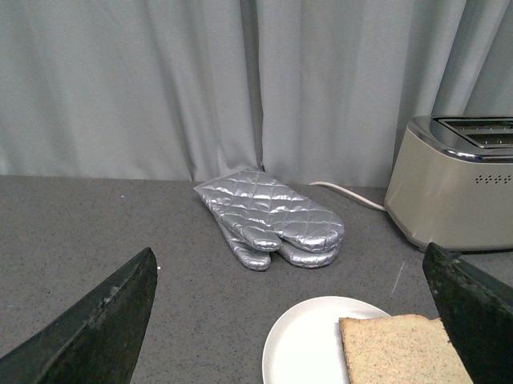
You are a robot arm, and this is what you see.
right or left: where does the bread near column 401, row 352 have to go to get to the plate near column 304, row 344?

left

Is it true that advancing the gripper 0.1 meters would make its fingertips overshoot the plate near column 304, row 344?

nope

